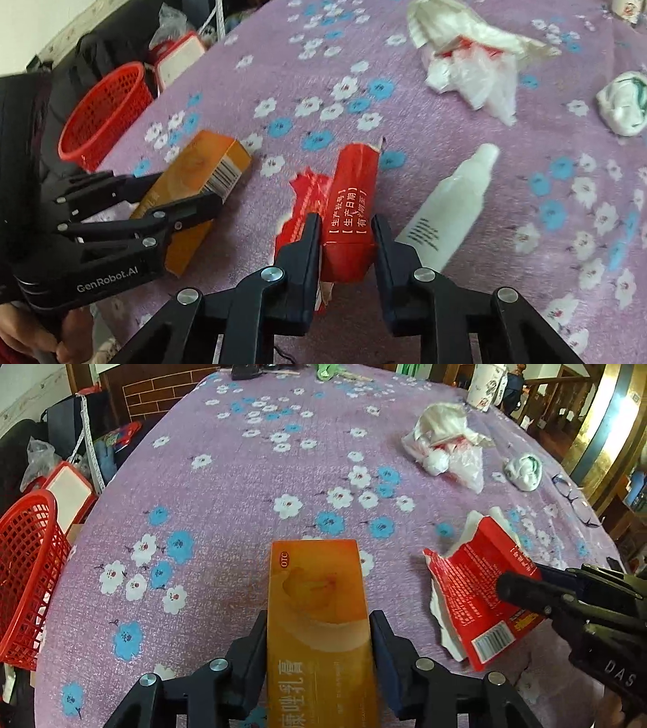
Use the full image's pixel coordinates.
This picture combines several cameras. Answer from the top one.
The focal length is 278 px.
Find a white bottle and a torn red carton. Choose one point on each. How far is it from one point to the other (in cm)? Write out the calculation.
White bottle: pixel (452, 199), depth ≈ 13.5 cm
Torn red carton: pixel (353, 190), depth ≈ 11.7 cm
Gap in the image plane ≈ 5.3 cm
Depth gap = 13.5 − 11.7 = 1.8 cm
Total distance = √(gap in the image plane² + depth gap²) = √(5.3² + 1.8²) = 5.6 cm
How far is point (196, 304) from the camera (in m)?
0.060
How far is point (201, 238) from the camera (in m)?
0.166
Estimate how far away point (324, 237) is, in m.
0.103
